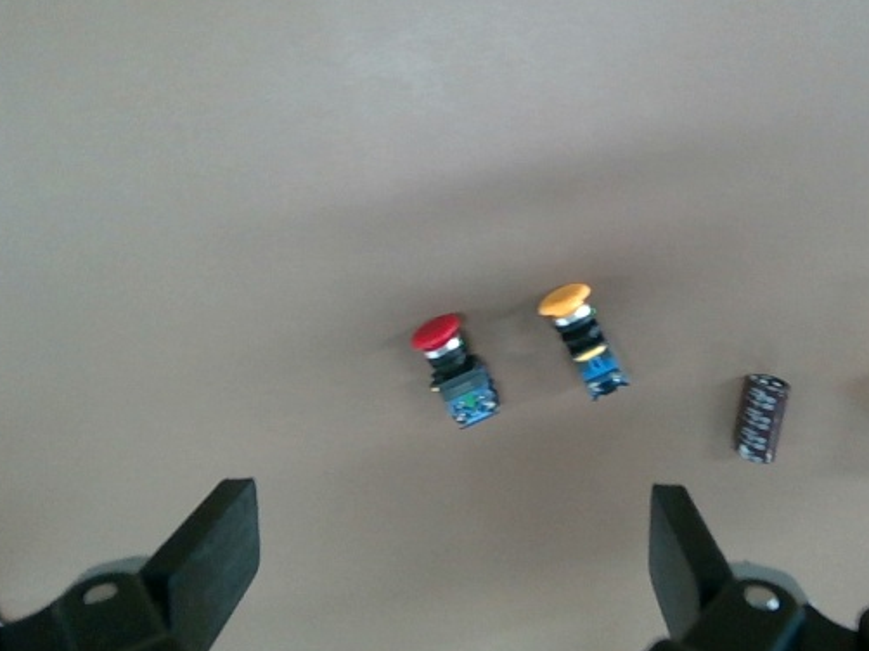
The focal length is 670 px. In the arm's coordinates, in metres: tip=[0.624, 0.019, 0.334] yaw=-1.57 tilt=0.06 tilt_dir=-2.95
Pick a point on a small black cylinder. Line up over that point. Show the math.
Small black cylinder: at (766, 416)
Where the gripper would land: (479, 258)
Gap right in the image ≈ 0.210 m
Gap up in the image ≈ -0.118 m
Image right, in the arm's axes = (cos(yaw), sin(yaw)) = (cos(-1.57), sin(-1.57)) = (0.001, -1.000)
Image up, in the arm's axes = (-sin(yaw), cos(yaw)) = (1.000, 0.001)
Move = gap right × image right + gap up × image up = 0.210 × (0.001, -1.000) + (-0.118) × (1.000, 0.001) = (-0.118, -0.210) m
Goal = tip + move = (0.624, 0.019) + (-0.118, -0.210) = (0.506, -0.191) m
Length of the move = √((-0.118)² + (-0.210)²) = 0.241 m
Lined up before the move (within 0.02 m)? 0.241 ≥ 0.02, so no
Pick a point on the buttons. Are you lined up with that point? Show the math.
Buttons: at (469, 393)
Where the gripper would land: (479, 258)
Gap right in the image ≈ -0.008 m
Gap up in the image ≈ -0.096 m
Image right, in the arm's axes = (cos(yaw), sin(yaw)) = (cos(-1.57), sin(-1.57)) = (0.001, -1.000)
Image up, in the arm's axes = (-sin(yaw), cos(yaw)) = (1.000, 0.001)
Move = gap right × image right + gap up × image up = -0.008 × (0.001, -1.000) + (-0.096) × (1.000, 0.001) = (-0.096, 0.008) m
Goal = tip + move = (0.624, 0.019) + (-0.096, 0.008) = (0.528, 0.027) m
Length of the move = √((-0.096)² + 0.008²) = 0.096 m
Lined up (within 0.02 m)? 0.096 ≥ 0.02, so no
